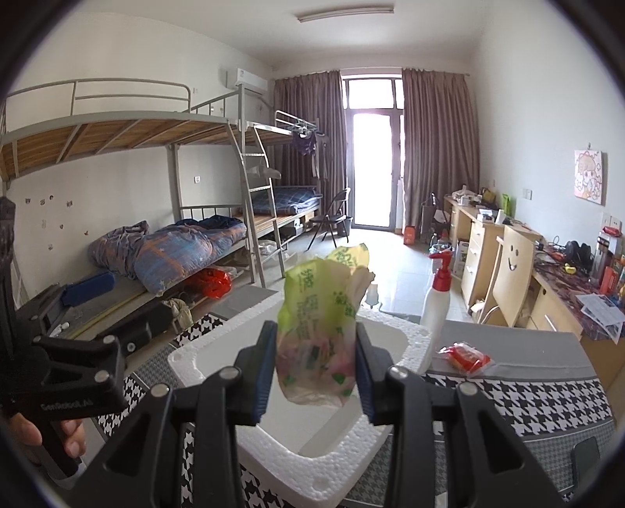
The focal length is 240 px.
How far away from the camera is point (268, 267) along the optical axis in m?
2.52

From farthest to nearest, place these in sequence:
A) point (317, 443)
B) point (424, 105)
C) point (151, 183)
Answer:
point (424, 105) → point (151, 183) → point (317, 443)

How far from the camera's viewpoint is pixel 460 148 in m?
2.72

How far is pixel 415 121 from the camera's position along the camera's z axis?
2837 mm

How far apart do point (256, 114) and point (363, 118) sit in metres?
1.73

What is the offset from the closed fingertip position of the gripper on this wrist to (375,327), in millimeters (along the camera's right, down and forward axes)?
(59, 22, 92)

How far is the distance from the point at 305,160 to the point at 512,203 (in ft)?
10.00

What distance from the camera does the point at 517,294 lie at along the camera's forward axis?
786 mm

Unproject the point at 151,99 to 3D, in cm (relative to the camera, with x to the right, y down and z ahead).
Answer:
(-166.1, -171.5, 157.8)

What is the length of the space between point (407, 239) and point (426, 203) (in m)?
0.59

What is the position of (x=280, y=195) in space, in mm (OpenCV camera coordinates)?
(-486, -1046, 3444)

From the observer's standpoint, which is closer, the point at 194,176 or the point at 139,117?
the point at 139,117

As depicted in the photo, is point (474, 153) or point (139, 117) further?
point (474, 153)

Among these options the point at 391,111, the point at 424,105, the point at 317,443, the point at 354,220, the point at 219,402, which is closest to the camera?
the point at 219,402

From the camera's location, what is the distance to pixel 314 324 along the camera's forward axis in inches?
4.24

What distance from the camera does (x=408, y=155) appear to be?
3.09m

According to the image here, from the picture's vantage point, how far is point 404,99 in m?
2.75

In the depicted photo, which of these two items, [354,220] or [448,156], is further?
[354,220]

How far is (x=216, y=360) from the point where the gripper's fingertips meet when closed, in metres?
0.12

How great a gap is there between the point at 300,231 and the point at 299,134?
1.34 m

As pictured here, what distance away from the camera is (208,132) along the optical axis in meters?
1.80

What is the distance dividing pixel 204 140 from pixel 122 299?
77.13 inches

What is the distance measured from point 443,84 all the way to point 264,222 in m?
3.34

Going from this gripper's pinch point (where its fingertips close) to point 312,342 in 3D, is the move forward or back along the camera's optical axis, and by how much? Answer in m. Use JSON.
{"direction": "back", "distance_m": 0.024}

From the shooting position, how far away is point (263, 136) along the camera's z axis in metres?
2.48

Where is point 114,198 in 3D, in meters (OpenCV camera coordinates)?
(-1.807, -0.619, 1.553)

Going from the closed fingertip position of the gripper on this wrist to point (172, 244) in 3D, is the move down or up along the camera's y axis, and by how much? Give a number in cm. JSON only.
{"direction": "up", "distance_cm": 16.4}
